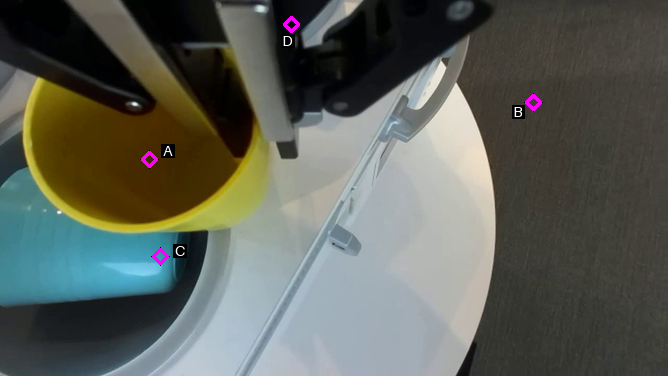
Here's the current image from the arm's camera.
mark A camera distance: 18.7 centimeters.
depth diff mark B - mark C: 121.0 centimeters.
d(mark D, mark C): 16.5 centimeters.
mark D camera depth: 8.7 centimeters.
